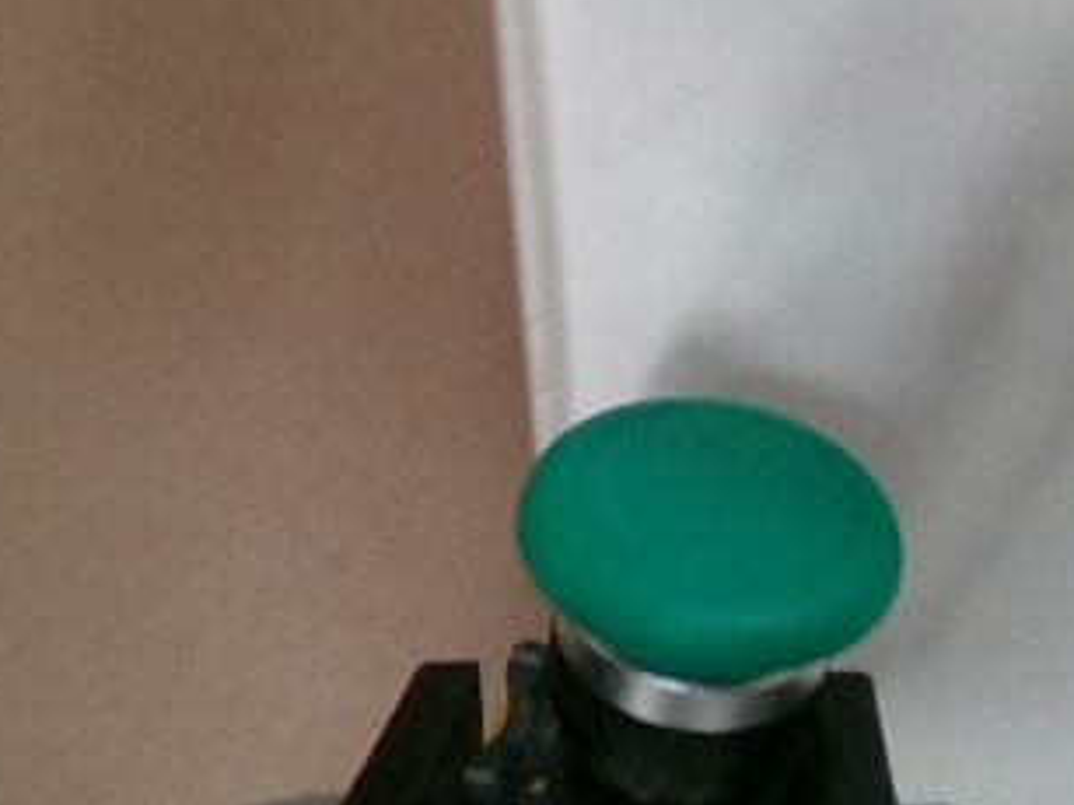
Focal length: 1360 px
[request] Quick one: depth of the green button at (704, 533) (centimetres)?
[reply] 13.2 centimetres
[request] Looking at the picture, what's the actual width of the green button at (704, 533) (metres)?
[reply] 0.037 metres
